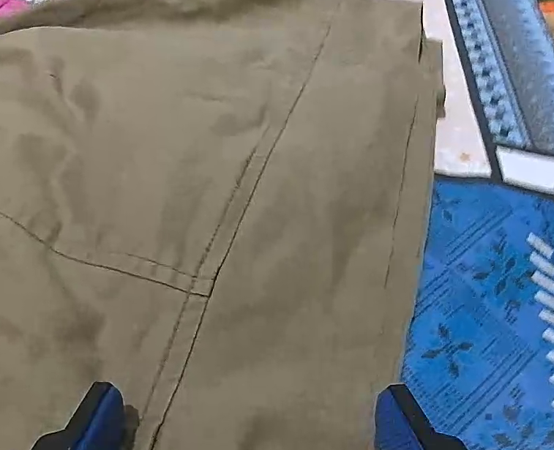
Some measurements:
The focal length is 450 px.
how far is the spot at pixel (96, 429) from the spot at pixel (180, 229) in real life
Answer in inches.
3.2 in.

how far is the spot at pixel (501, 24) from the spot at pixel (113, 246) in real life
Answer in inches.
12.9 in.

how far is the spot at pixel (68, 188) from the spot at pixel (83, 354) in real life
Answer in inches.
2.7 in.

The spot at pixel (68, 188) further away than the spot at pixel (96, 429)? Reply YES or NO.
YES.

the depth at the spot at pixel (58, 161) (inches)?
6.5 in.

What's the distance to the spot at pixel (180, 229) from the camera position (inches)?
6.1 in.

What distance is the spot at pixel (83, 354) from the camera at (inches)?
4.8 in.

